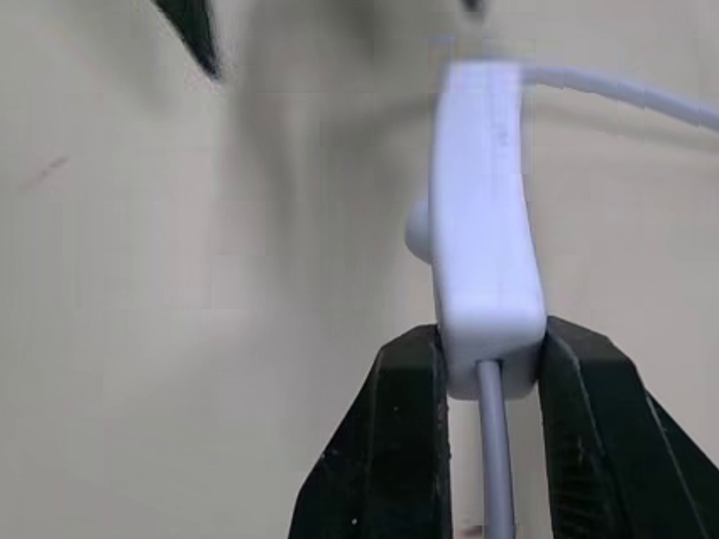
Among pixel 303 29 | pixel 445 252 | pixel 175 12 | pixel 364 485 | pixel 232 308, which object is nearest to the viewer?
pixel 364 485

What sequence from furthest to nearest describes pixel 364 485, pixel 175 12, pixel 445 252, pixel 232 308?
1. pixel 232 308
2. pixel 175 12
3. pixel 445 252
4. pixel 364 485

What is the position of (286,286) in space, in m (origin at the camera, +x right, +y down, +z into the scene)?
(-0.018, 0.004, 0.174)

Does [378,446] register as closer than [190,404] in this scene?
Yes

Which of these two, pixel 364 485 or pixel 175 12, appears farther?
pixel 175 12

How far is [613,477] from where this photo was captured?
0.062 metres

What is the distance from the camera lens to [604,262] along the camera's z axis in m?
0.173

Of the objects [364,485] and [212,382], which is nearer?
[364,485]

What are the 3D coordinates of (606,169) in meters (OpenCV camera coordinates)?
(0.071, -0.029, 0.187)

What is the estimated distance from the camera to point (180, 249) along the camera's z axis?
0.181 meters

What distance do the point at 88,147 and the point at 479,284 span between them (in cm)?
15.0

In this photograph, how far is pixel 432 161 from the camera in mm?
104

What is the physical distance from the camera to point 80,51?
0.220 meters

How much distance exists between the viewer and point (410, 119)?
7.92 inches

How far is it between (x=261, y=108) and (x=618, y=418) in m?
0.162

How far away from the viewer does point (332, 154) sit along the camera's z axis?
0.642 feet

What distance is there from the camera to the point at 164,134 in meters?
0.201

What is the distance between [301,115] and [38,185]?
7.6cm

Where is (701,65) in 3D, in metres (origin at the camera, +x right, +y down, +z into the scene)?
(0.111, -0.066, 0.207)

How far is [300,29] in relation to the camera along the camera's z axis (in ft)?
0.727

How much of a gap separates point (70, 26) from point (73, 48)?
0.011 metres

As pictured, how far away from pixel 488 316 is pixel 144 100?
0.515 ft
